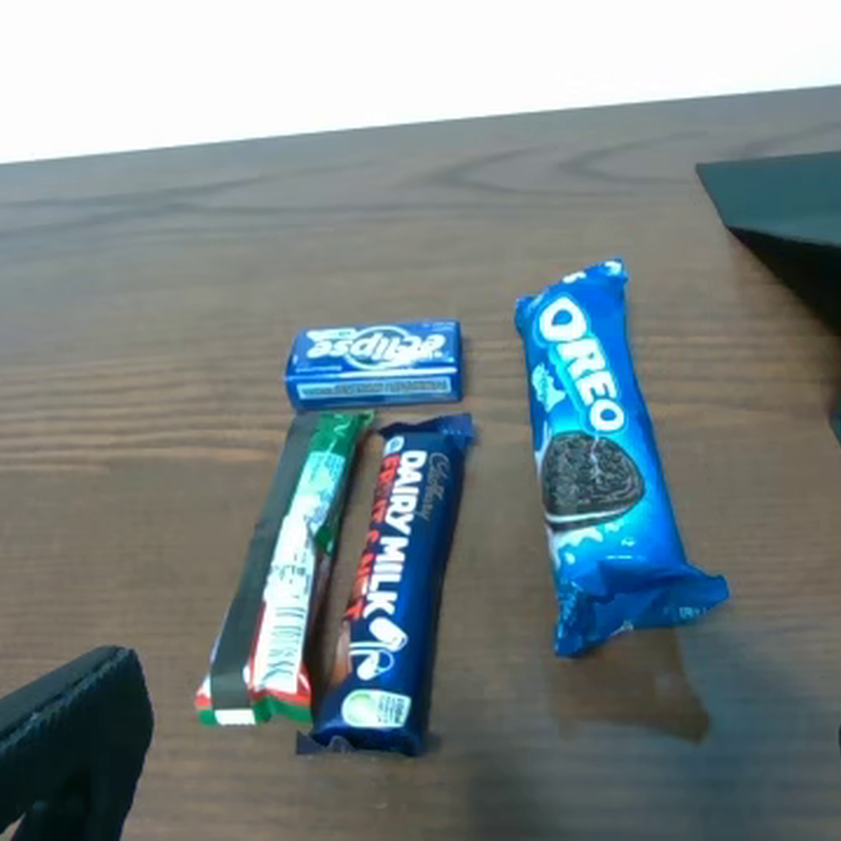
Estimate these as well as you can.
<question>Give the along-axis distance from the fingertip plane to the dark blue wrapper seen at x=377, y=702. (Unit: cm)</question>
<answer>9.5 cm.</answer>
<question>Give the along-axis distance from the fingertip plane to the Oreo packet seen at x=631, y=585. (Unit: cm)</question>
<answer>11.4 cm.</answer>
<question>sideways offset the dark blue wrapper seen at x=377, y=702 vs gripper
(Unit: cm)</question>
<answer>3.3 cm left.</answer>
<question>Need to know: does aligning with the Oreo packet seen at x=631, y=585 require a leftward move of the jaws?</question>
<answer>No.</answer>
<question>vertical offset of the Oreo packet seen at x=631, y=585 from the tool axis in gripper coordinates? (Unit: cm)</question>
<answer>7.3 cm down.</answer>
